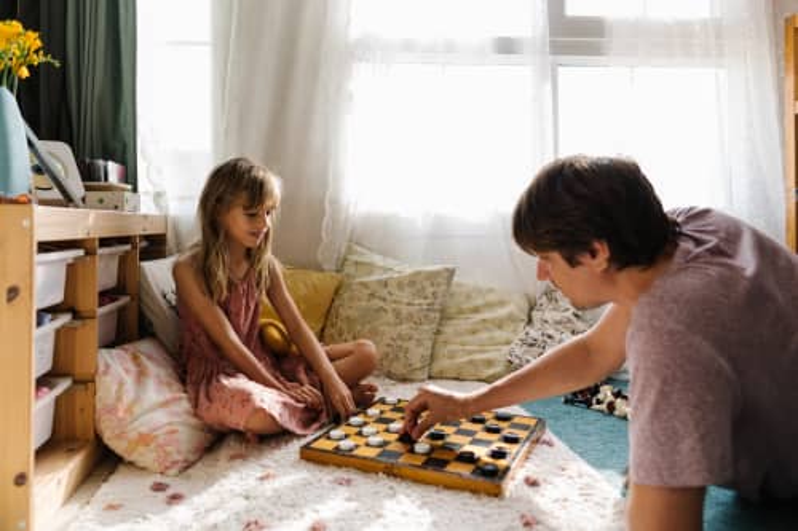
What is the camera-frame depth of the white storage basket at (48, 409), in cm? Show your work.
Edges: (64, 377), (35, 449)
Physical span parallel to the image plane: about 16.0 cm
Span in the image = sqrt((64 - 35)^2 + (449 - 377)^2) = 78 px
Focal length: about 640 px
Depth = focal length * physical span / span in the image = 640 * 16.0 / 78 = 131.3 cm
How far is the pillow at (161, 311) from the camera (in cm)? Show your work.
Edges: (169, 256), (173, 354)
Physical span parallel to the image plane: about 28.2 cm
Span in the image = sqrt((173 - 169)^2 + (354 - 256)^2) = 98 px
Depth = focal length * physical span / span in the image = 640 * 28.2 / 98 = 184.2 cm
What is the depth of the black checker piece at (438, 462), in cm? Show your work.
Edges: (424, 461), (447, 465)
Physical span parallel to the image plane: about 4.7 cm
Span in the image = sqrt((447 - 424)^2 + (465 - 461)^2) = 23 px
Depth = focal length * physical span / span in the image = 640 * 4.7 / 23 = 130.8 cm
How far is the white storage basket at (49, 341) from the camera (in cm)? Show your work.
Edges: (61, 313), (36, 378)
Physical span parallel to the image plane: about 13.7 cm
Span in the image = sqrt((61 - 36)^2 + (378 - 313)^2) = 70 px
Depth = focal length * physical span / span in the image = 640 * 13.7 / 70 = 125.3 cm
